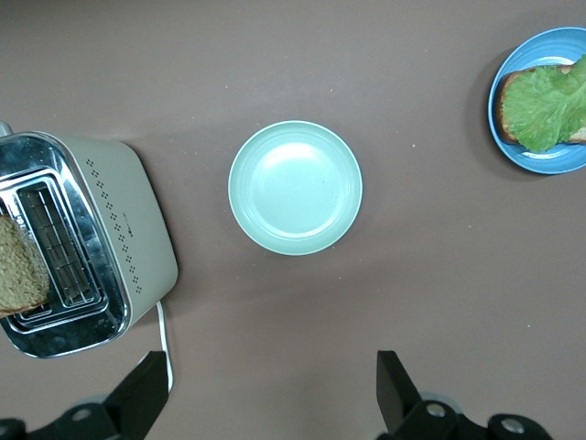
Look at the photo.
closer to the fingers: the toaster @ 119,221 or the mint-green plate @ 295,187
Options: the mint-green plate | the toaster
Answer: the toaster
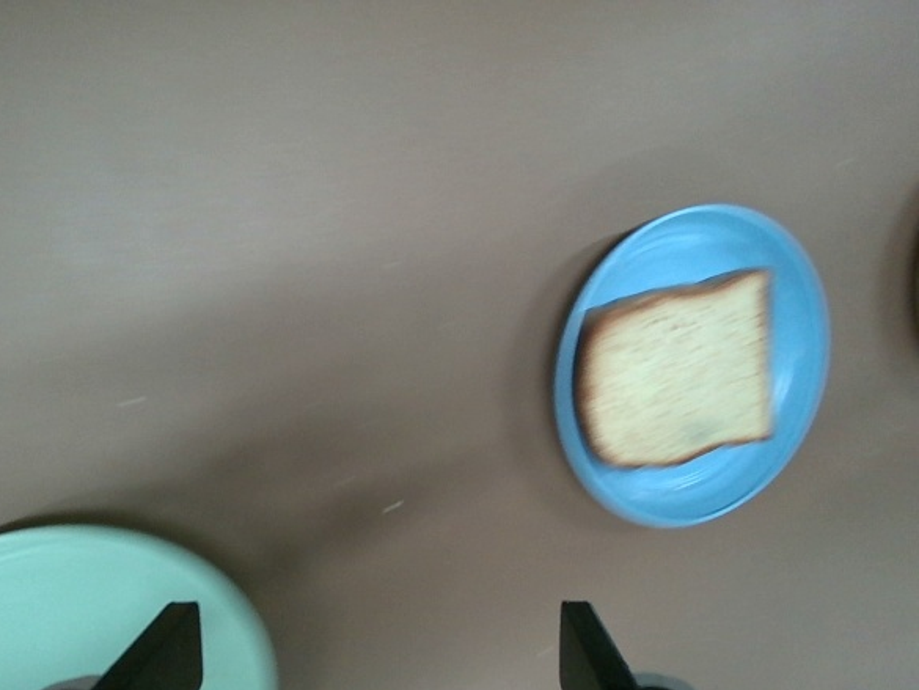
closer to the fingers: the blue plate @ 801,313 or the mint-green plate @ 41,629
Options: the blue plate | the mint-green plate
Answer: the mint-green plate
